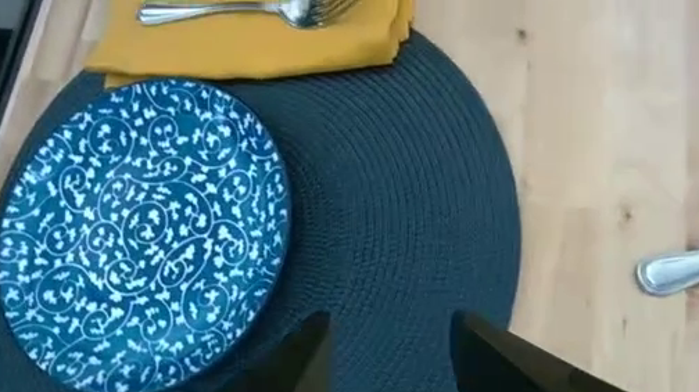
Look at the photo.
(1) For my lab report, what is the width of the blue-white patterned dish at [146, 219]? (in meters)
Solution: 0.211 meters.
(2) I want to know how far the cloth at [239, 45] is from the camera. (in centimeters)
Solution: 32.0 centimeters.
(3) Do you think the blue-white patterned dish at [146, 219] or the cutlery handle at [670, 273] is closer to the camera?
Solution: The cutlery handle.
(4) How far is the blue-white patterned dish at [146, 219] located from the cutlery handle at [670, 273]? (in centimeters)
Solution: 31.9 centimeters.
